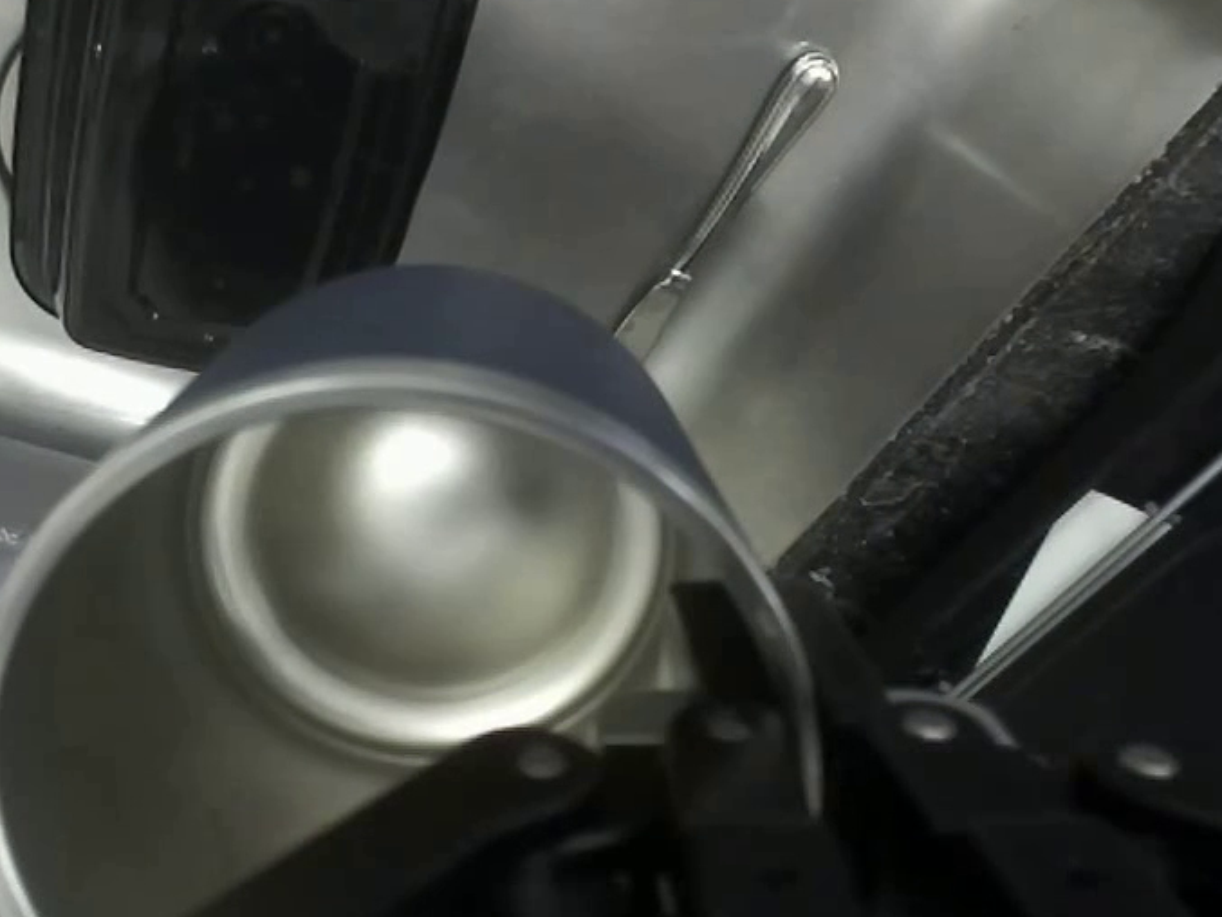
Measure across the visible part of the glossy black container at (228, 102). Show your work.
Physical size ≈ 14.6 cm
Opposite edges: (23, 79), (439, 126)
Size in the image = sqrt((439 - 23)^2 + (126 - 79)^2) = 419 px
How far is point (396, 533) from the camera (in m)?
0.226
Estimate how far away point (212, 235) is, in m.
0.481
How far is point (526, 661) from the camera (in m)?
0.231
